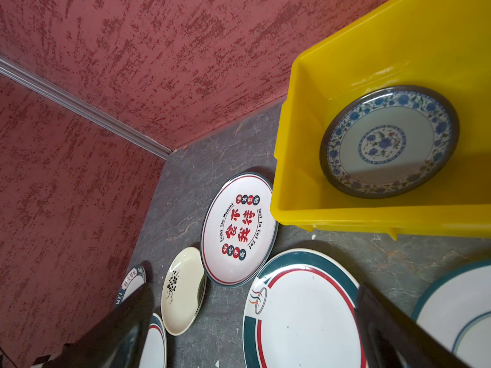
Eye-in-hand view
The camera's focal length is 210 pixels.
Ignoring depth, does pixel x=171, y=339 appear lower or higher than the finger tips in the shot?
lower
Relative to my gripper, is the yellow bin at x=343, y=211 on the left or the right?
right
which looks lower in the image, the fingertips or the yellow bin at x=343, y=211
the fingertips
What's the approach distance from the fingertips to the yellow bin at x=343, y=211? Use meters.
approximately 0.088 m
